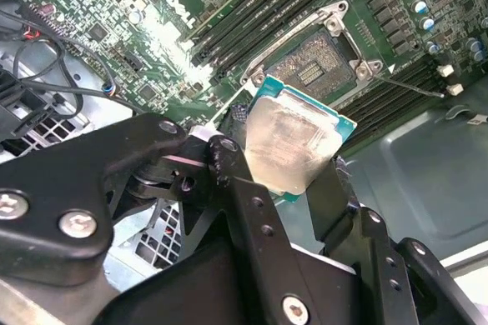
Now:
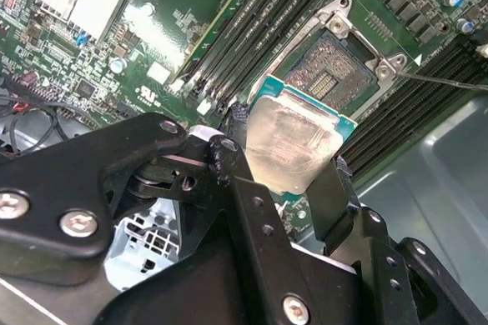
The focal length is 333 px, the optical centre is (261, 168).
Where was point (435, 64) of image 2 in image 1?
[403, 74]
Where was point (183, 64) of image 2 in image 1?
[198, 28]
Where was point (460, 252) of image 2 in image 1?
[397, 224]
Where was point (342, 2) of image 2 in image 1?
[340, 6]
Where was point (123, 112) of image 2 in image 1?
[131, 60]
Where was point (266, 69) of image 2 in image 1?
[266, 49]
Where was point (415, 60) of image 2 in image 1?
[389, 68]
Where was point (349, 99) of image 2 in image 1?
[330, 90]
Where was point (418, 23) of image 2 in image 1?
[396, 37]
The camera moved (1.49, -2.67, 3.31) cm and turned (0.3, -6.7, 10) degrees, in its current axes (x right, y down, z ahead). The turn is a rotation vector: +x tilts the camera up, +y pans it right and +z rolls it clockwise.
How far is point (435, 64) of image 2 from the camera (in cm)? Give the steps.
In image 1: (403, 74)
Lens distortion: small
With the camera's turn undone = (403, 74) rotated by (-0.3, 6.7, -10) degrees = (431, 43)
Shift in y = 43 - 64 = -21 px
Pixels from centre = 43 - 168 = -125 px
Depth = (focal length * move down - pixels from centre * move ahead) / shift = (333 * (-2.67) - (-125) * 3.31) / (-21) = (-889.11 - (-413.75)) / (-21) = -475.36 / (-21) = 22.6 cm
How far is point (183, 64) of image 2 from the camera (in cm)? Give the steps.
In image 1: (198, 28)
Lens distortion: small
With the camera's turn undone = (198, 28) rotated by (-0.3, 6.7, -10) degrees = (215, 42)
Shift in x = 215 - 183 = 32 px
Pixels from centre = 215 - 261 = -46 px
Depth = (focal length * move right - pixels from centre * move ahead) / shift = (333 * 1.49 - (-46) * 3.31) / 32 = (496.17 - (-152.26)) / 32 = 648.43 / 32 = 20.3 cm
